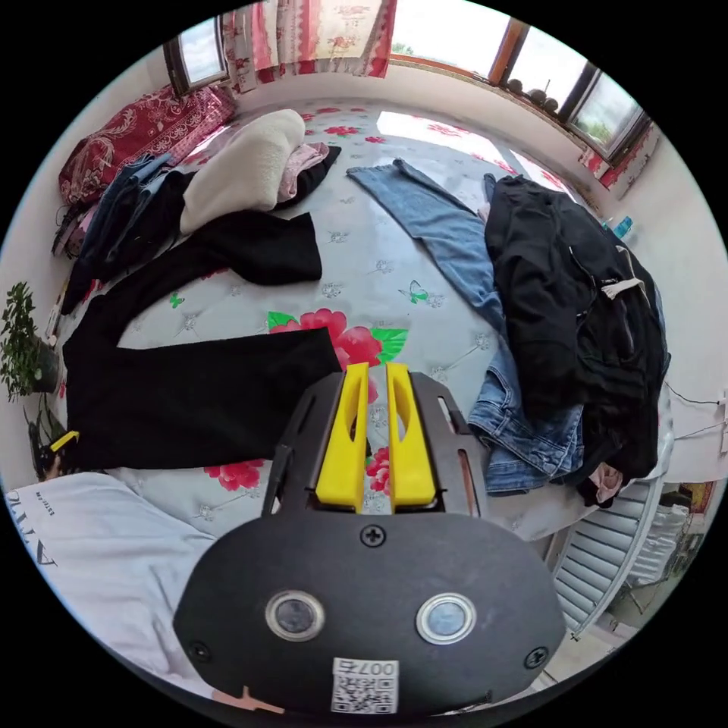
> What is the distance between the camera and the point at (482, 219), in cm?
41.6 cm
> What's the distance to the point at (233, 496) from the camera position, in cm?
27.1 cm
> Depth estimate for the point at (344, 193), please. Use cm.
41.0 cm
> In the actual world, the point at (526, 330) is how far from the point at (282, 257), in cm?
43.3 cm
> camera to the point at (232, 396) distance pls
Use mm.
303 mm
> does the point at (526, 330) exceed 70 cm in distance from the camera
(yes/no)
No
